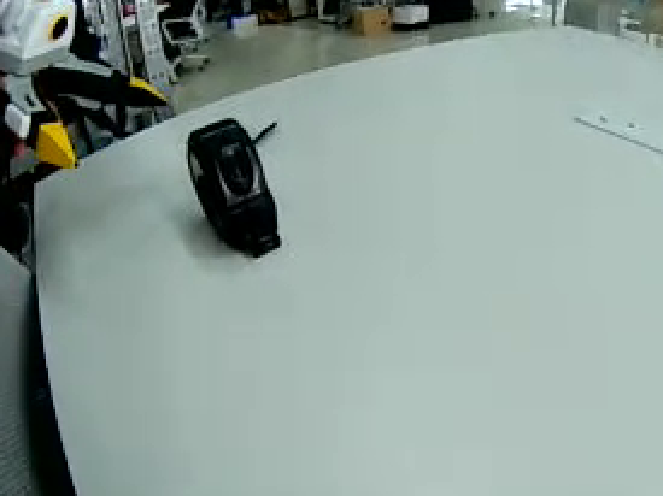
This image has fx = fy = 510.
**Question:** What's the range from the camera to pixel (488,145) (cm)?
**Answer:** 48 centimetres

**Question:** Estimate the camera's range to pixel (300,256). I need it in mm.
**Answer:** 366 millimetres

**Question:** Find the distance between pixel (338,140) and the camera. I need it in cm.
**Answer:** 54 centimetres

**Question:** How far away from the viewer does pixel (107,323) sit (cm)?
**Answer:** 34 centimetres

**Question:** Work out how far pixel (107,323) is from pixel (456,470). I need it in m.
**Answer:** 0.26 metres

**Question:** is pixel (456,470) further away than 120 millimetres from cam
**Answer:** yep

